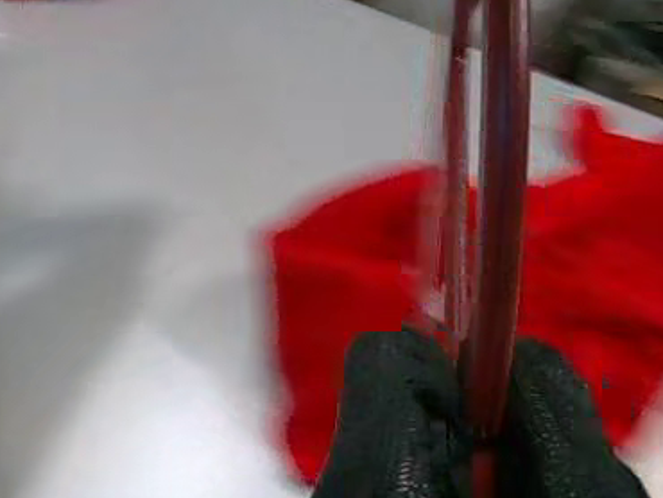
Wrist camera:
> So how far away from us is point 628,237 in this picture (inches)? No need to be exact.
15
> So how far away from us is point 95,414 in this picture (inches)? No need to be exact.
11
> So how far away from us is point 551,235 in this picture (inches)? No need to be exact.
15
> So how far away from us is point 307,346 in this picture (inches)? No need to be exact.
12
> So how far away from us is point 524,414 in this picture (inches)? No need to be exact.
3
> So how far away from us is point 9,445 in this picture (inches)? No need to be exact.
10
